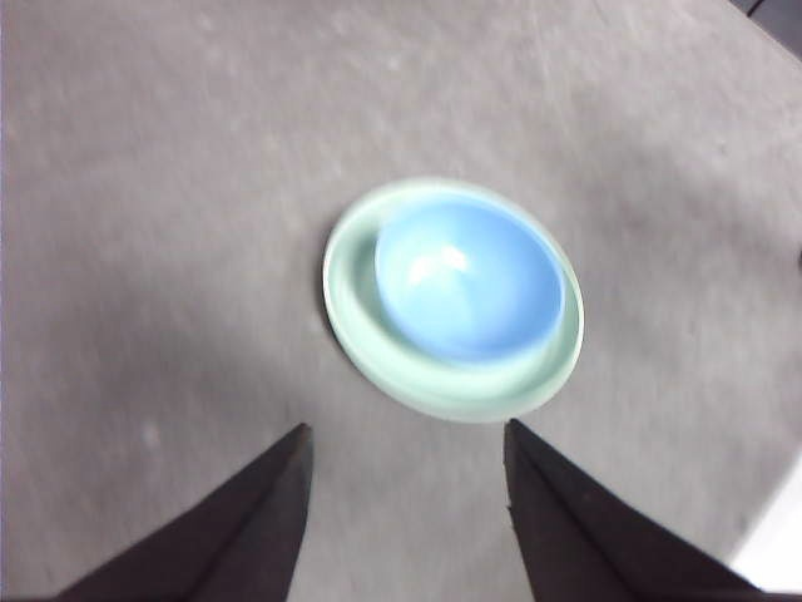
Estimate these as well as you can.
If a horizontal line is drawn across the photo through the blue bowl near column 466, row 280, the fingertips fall below it.
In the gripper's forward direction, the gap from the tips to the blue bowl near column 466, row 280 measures 12.7 in.
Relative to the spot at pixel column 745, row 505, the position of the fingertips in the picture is higher.
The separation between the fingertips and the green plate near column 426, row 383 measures 10.8 in.
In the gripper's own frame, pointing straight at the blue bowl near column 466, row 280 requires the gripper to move down.
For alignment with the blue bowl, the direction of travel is right.
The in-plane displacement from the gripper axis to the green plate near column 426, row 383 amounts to 0.4 in to the right and 4.8 in down.
